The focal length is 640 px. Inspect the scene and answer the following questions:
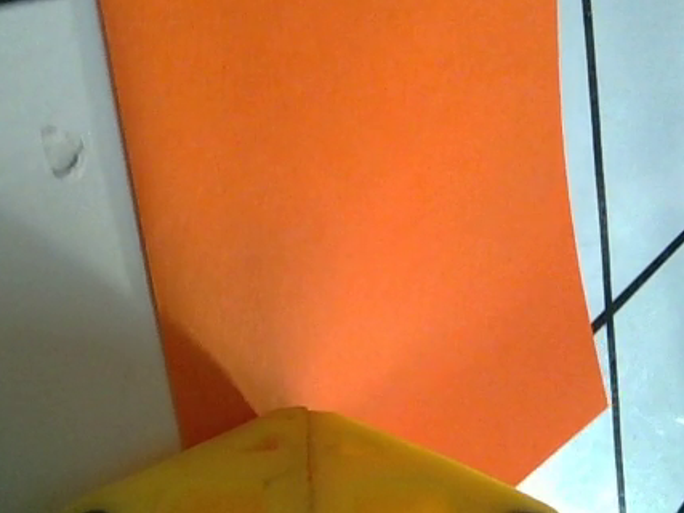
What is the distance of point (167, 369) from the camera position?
0.263 ft

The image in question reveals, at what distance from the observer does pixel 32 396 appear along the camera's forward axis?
0.225 feet

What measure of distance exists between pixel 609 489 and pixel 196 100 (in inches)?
6.50

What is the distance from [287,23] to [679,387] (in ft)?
0.619

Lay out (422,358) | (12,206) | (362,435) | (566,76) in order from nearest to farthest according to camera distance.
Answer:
1. (12,206)
2. (362,435)
3. (422,358)
4. (566,76)

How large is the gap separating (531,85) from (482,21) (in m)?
0.020

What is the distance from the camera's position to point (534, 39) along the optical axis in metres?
0.125

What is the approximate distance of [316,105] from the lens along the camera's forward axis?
9.0 centimetres

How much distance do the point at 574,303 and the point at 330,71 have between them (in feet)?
0.300

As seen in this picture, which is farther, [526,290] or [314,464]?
[526,290]

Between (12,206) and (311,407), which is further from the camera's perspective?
(311,407)

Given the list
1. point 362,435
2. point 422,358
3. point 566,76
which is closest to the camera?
point 362,435

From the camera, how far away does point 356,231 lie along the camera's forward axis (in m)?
0.100

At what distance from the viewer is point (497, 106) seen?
120 millimetres

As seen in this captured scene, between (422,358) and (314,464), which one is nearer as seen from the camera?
(314,464)

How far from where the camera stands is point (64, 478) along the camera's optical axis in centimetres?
7.3

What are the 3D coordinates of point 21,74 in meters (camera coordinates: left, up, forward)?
(0.033, 0.019, 0.062)

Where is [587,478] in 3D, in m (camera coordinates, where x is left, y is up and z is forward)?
(-0.064, -0.058, 0.174)

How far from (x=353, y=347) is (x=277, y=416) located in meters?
0.019

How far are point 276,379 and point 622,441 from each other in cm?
13.3

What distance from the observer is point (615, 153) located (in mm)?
158

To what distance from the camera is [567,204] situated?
14.4cm

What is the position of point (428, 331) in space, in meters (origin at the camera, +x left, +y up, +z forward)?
(-0.015, -0.013, 0.116)
